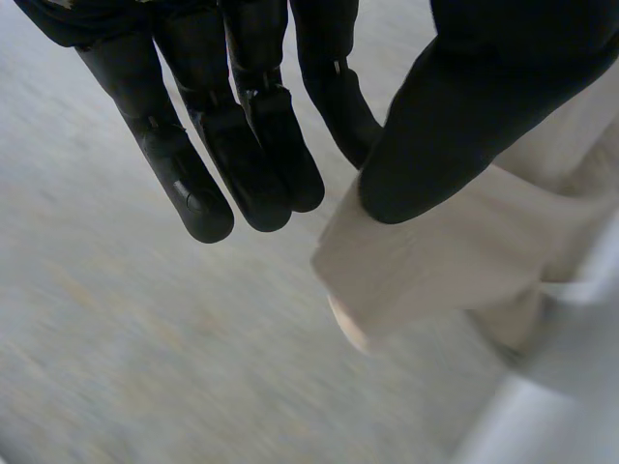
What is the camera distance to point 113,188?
618 mm

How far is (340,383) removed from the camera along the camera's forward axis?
0.553 meters

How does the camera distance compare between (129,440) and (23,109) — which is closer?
(129,440)

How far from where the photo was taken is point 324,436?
0.537 meters

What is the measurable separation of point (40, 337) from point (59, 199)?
21.9cm

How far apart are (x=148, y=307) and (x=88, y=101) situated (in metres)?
0.378

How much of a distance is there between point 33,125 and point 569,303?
90.9 cm

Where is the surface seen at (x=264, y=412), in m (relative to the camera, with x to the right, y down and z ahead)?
(-0.066, 0.255, 0.544)

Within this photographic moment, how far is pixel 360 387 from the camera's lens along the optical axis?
21.72 inches

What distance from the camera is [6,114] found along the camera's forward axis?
650 millimetres

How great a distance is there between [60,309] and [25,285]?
0.231 feet

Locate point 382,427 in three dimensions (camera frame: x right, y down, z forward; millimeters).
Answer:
(103, 276, 540)

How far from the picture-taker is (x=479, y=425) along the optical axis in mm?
539

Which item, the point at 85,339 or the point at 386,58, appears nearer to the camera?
the point at 85,339

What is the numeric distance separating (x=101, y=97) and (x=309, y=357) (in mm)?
563

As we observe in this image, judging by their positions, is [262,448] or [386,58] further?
[386,58]

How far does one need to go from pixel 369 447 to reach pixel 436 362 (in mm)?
154

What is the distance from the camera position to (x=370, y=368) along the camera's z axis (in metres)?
0.557

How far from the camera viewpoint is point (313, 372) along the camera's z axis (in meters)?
0.556

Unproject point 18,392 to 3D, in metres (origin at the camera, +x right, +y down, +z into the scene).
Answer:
(-0.426, 0.231, 0.550)

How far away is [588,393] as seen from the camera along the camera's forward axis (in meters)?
0.405
